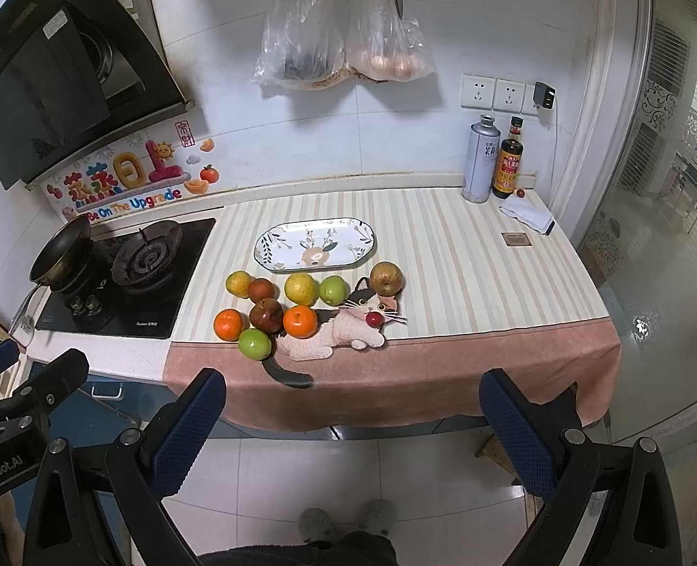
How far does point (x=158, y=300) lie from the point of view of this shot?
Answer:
About 66 centimetres.
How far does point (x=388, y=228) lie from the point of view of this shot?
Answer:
About 74 centimetres.
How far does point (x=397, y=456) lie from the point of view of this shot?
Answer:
About 108 centimetres.
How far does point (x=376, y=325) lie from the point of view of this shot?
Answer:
About 56 centimetres.
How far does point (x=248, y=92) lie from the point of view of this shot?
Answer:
About 62 centimetres.
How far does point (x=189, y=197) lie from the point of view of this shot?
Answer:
About 87 centimetres.
